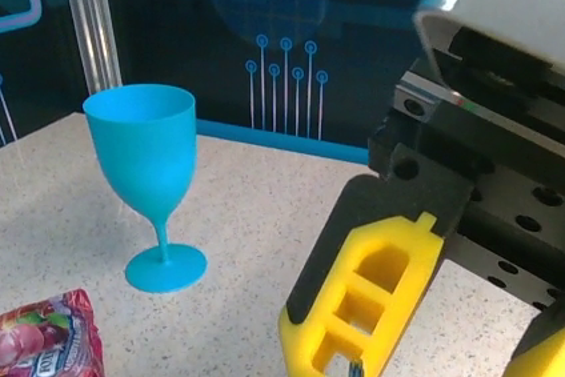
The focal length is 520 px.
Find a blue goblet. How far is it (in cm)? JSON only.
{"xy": [140, 124], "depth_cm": 37.2}
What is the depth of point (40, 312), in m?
0.392
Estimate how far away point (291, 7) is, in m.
0.699
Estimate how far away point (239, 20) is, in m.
0.730
